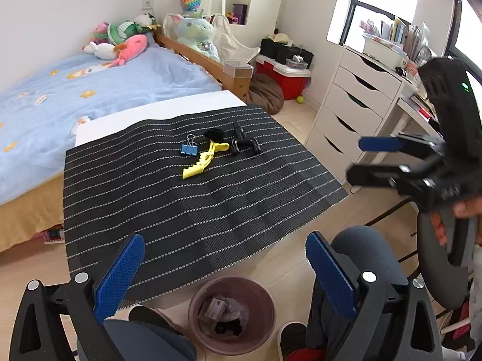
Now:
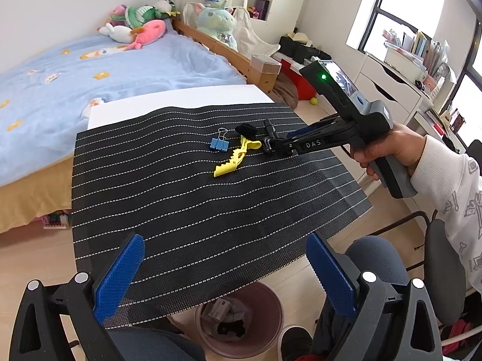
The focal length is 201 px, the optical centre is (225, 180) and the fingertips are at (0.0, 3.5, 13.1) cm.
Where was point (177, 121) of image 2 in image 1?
[153, 132]
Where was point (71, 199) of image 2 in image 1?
[63, 209]
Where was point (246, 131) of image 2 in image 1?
[213, 135]
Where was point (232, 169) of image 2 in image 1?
[199, 171]
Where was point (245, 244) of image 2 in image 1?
[211, 236]
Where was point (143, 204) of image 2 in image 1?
[122, 207]
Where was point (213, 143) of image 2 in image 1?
[184, 149]
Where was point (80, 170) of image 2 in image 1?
[69, 183]
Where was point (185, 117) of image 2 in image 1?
[160, 127]
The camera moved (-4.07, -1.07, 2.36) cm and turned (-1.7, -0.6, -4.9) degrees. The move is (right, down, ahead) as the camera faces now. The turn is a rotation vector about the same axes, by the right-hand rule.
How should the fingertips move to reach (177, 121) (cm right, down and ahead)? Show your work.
Same point in image 1: (153, 132)
Lens distortion: too large to triangulate
Estimated depth ≈ 31.3 cm
Right of the camera ≈ -7.8 cm
Down from the camera ≈ -9.7 cm
Offset = (right, down, depth) − fingertips = (-7.8, -9.7, 31.3) − (0.0, 3.5, 13.1) = (-7.8, -13.2, 18.2) cm
Would the fingertips close on that exact spot? no
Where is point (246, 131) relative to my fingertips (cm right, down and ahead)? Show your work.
Same point in image 1: (213, 135)
Lens distortion: small
Without the rotation = (213, 135) rotated by (1.7, 0.6, 4.9) degrees = (219, 128)
Shift in x = 219 − 246 = -27 px
Pixels from centre = 219 − 225 = -6 px
Depth = (focal length × move right − pixels from centre × move ahead) ÷ shift = (201 × (-4.07) − (-6) × 2.36) ÷ (-27) = (-818.07 − (-14.16)) ÷ (-27) = -803.91 ÷ (-27) = 29.8 cm
Right of the camera = (x − centre x) × depth ÷ focal length = (246 − 225) × 29.8 ÷ 201 = 3.1 cm
Down from the camera = (y − centre y) × depth ÷ focal length = (131 − 180) × 29.8 ÷ 201 = -7.3 cm
Offset = (right, down, depth) − fingertips = (3.1, -7.3, 29.8) − (0.0, 3.5, 13.1) = (3.1, -10.8, 16.7) cm
Would the fingertips close on that exact spot? no
